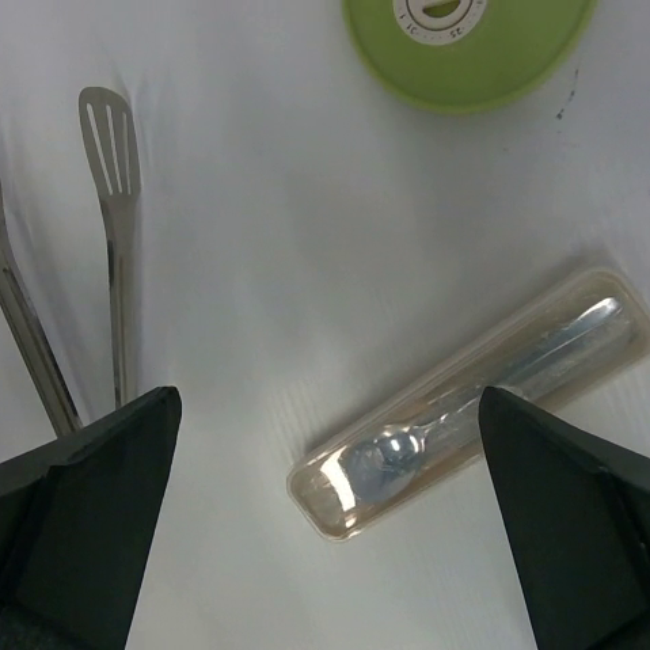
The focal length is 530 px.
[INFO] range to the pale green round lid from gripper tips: 19.6 cm
